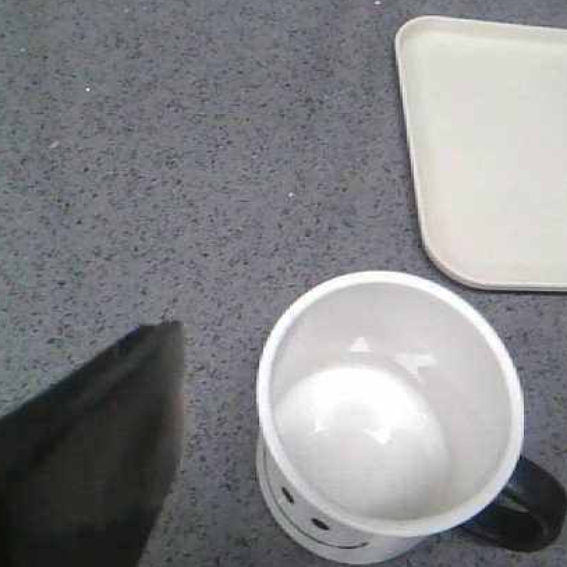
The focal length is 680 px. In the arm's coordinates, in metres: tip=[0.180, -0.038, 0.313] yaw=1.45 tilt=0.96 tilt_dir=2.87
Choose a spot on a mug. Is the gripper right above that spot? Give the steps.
Mug: at (392, 403)
Going straight down, the gripper lands at: (254, 557)
Error right in the image ~ 0.055 m
Error up in the image ~ 0.066 m
Image right, in the arm's axes = (cos(yaw), sin(yaw)) = (cos(1.45), sin(1.45)) = (0.121, 0.993)
Image up, in the arm's axes = (-sin(yaw), cos(yaw)) = (-0.993, 0.121)
Move = error right * image right + error up * image up = 0.055 * (0.121, 0.993) + 0.066 * (-0.993, 0.121) = (-0.059, 0.063) m
New position = tip + move = (0.180, -0.038) + (-0.059, 0.063) = (0.121, 0.025) m
Length of the move = sqrt((-0.059)**2 + 0.063**2) = 0.086 m
Lined up (within 0.02 m)? 0.086 >= 0.02, so no
